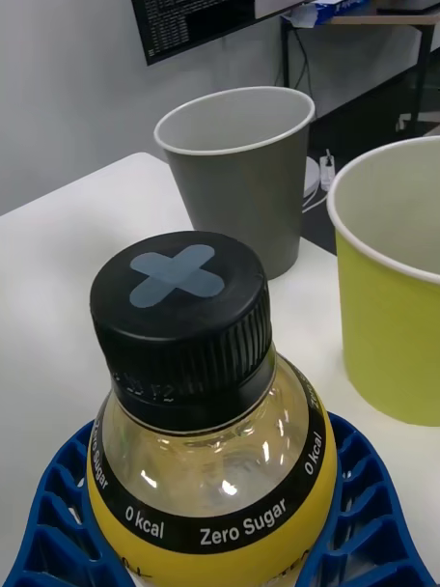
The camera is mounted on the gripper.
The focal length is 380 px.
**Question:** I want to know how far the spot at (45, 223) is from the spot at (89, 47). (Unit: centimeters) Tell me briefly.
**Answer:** Roughly 119 centimetres.

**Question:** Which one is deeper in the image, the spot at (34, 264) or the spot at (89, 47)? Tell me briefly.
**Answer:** Farther: the spot at (89, 47)

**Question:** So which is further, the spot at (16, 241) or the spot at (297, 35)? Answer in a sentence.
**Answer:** The spot at (297, 35) is the more distant one.

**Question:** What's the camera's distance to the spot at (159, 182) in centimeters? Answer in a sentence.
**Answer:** It's 89 centimetres away.

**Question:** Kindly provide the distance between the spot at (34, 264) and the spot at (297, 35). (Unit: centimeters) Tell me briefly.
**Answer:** 211 centimetres

